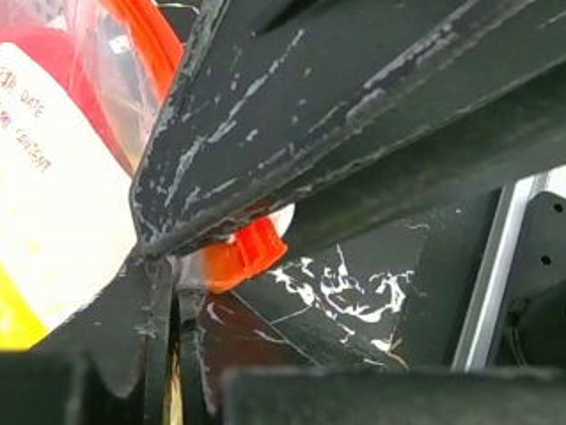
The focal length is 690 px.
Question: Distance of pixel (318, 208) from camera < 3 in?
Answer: No.

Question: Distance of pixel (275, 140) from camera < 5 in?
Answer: Yes.

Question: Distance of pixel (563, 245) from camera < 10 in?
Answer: No.

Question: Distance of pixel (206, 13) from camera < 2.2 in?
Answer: No.

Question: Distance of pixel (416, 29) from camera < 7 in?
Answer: Yes.

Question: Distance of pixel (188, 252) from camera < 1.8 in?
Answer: No.

